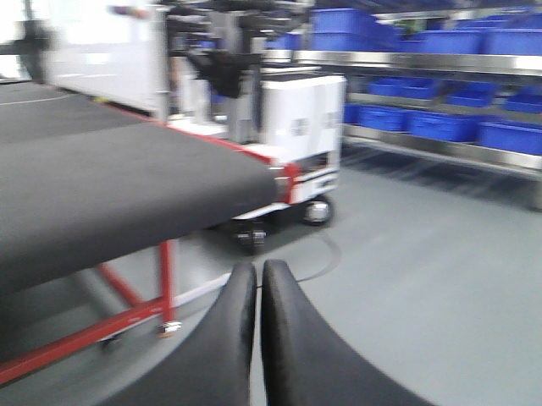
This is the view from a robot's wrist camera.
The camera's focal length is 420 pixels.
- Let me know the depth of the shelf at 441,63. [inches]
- Depth: 107.4 in.
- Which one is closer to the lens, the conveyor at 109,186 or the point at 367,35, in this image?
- Should be the conveyor at 109,186.
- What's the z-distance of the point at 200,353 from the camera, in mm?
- Depth: 73 mm.
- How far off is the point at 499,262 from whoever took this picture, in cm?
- I'd say 202.8 cm.
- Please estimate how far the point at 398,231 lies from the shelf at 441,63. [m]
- Somewhere around 1.176 m.
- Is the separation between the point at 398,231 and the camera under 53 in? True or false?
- False
